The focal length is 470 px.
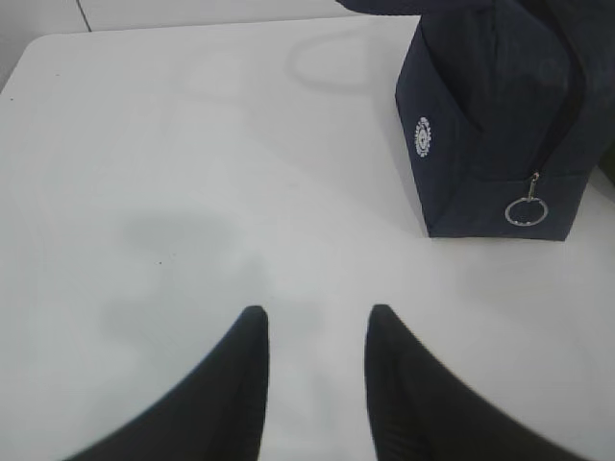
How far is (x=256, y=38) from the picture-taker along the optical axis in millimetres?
624

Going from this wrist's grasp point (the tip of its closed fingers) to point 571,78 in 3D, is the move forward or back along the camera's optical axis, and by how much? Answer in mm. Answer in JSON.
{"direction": "forward", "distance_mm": 178}

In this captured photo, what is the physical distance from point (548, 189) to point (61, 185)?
0.441 m

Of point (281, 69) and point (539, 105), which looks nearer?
point (539, 105)

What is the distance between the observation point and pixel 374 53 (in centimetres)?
59.9

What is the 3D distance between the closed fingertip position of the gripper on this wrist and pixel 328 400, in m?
0.245

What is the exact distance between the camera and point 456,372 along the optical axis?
1.166 ft

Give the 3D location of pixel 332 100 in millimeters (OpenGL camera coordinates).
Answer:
(29, 132, -545)

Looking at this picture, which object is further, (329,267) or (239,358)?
(329,267)

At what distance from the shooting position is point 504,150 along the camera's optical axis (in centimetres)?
34.0

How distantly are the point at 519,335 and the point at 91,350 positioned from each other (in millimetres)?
333

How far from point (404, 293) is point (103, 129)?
1.206 ft

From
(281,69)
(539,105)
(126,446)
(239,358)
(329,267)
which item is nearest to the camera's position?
(126,446)

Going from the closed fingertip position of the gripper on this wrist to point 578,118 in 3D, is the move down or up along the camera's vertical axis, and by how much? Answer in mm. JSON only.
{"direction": "up", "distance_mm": 98}

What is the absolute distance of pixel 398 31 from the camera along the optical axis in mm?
627

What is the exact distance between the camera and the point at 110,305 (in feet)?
1.288

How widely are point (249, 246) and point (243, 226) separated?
24 millimetres

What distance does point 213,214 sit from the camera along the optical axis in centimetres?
44.9

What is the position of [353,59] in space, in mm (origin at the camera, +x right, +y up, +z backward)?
(57, 195, -593)

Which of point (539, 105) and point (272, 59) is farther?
point (272, 59)

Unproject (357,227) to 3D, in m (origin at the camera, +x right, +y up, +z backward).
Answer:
(0.046, -0.011, -0.437)

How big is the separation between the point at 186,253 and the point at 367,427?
0.686ft

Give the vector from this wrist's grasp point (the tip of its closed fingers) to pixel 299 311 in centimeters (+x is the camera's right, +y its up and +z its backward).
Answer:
(-1.0, -4.4, -26.7)

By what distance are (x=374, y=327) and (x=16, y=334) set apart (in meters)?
0.375

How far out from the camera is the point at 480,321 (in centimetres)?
37.9

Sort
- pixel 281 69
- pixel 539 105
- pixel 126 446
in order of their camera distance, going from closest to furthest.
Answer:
1. pixel 126 446
2. pixel 539 105
3. pixel 281 69

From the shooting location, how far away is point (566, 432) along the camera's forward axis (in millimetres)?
328
